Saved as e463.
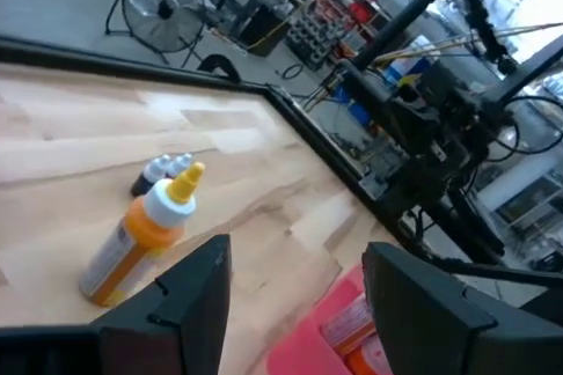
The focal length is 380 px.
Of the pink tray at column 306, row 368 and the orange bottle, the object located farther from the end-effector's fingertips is the pink tray.
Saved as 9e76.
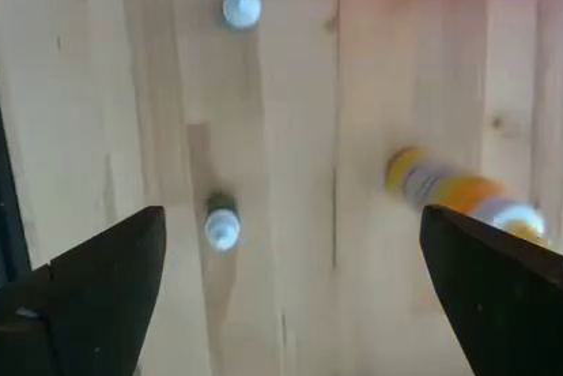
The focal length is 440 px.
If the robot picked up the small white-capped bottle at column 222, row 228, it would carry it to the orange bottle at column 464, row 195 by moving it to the right in the frame.
